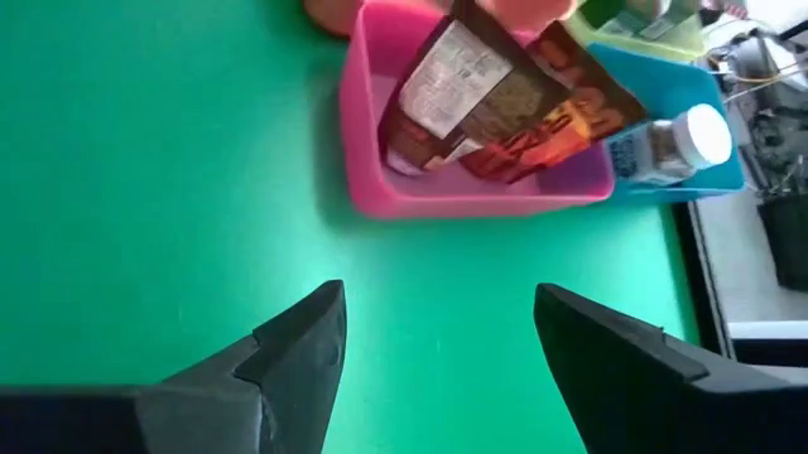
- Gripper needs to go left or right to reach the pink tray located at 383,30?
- left
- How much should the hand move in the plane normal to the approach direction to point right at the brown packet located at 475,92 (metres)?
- right: 0.026 metres and up: 0.047 metres
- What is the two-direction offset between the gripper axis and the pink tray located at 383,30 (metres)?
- left: 0.029 metres and up: 0.083 metres
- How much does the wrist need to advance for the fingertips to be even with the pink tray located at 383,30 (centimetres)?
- 19.2 centimetres
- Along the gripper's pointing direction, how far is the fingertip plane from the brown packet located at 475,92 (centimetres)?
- 15.0 centimetres
